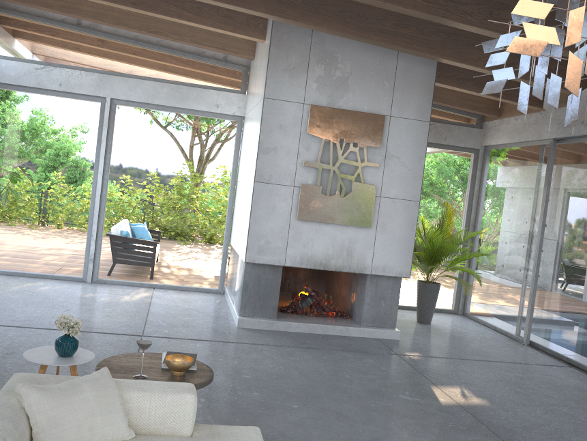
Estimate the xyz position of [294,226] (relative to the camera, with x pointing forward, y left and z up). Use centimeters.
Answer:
(711, -2, -7)

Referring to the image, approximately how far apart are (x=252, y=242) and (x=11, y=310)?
2743 millimetres

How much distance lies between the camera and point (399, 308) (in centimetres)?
966

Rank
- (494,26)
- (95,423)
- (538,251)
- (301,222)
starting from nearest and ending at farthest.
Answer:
1. (95,423)
2. (494,26)
3. (301,222)
4. (538,251)

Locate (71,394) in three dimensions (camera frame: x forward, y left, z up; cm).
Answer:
(288, 106, -83)

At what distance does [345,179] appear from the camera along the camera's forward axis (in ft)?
23.5

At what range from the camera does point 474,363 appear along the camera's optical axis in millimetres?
6727

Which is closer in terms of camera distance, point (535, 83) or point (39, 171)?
point (535, 83)

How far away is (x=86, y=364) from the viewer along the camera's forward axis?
5076 millimetres

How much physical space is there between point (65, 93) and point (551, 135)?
6.65 m

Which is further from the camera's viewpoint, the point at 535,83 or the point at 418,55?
the point at 418,55

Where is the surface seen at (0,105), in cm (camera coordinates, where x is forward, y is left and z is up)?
(841, 411, 161)

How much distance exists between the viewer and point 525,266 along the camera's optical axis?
8.28 metres

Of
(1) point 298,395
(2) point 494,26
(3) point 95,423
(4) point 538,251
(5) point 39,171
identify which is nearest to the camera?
(3) point 95,423

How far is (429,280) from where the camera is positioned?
8884 mm

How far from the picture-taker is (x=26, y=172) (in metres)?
8.53

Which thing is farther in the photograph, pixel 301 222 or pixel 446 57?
pixel 301 222

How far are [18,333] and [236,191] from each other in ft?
12.9

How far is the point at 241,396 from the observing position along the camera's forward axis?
476 cm

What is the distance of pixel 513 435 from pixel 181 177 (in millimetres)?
5900

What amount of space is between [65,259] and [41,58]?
288cm

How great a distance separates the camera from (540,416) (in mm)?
5182

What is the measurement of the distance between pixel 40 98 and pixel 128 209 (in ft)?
6.50
